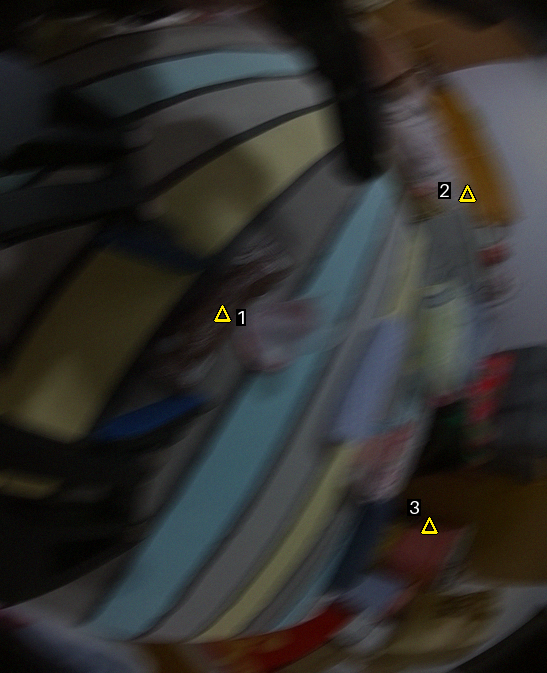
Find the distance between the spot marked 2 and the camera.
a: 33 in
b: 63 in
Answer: a: 33 in
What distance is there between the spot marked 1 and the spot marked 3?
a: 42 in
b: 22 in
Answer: a: 42 in
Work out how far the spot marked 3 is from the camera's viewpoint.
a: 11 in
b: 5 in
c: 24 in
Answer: c: 24 in
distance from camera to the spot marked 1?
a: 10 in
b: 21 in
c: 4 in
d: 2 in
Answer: c: 4 in
